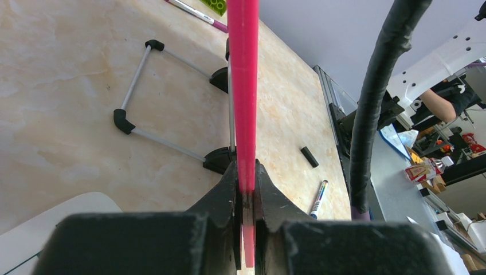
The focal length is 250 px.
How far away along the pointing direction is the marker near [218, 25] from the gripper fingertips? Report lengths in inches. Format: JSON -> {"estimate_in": 15.9}
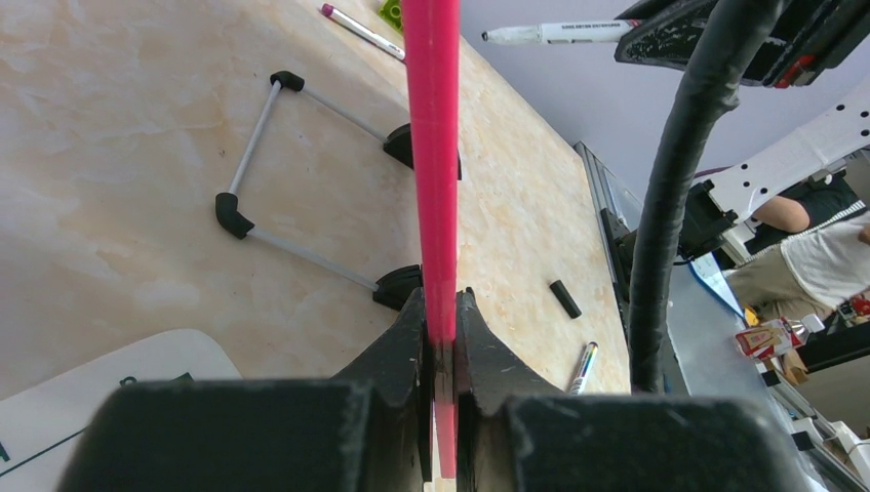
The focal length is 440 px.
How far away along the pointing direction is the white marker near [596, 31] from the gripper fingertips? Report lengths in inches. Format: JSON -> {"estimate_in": 6.2}
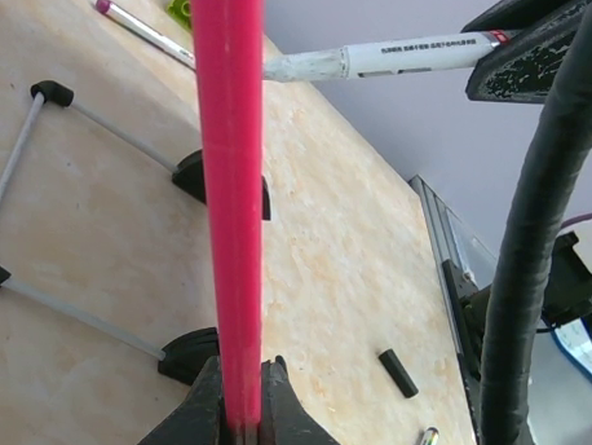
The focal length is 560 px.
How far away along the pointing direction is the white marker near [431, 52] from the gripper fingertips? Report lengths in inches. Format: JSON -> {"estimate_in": 3.8}
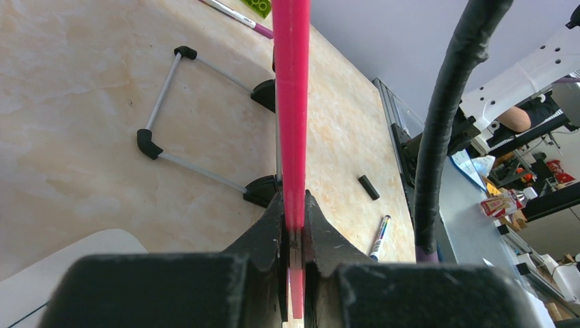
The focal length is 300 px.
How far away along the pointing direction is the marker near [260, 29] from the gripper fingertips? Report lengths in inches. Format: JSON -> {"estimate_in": 15.9}
